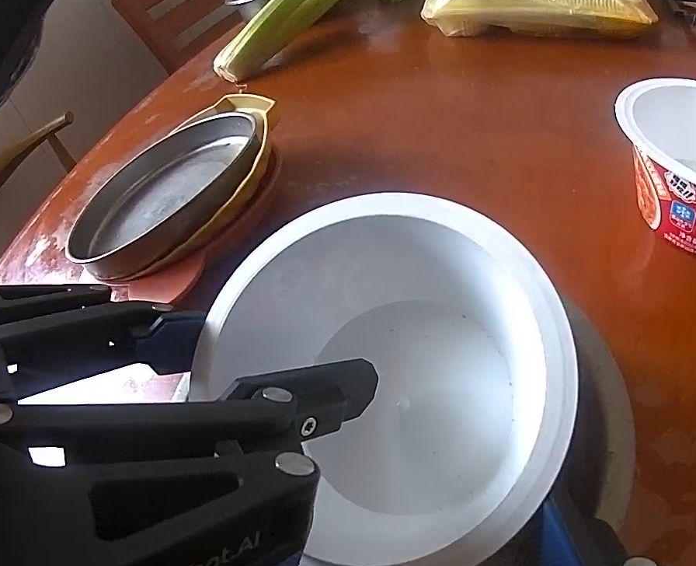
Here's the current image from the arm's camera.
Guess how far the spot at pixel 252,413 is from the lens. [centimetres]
9.2 centimetres

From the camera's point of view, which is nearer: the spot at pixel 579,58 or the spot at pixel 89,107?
the spot at pixel 579,58

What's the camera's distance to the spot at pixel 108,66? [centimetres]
114.3 centimetres

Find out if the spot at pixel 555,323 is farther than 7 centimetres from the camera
yes

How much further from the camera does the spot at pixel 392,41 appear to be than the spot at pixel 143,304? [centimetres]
29.1 centimetres

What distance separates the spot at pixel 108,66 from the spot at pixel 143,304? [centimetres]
134.7 centimetres

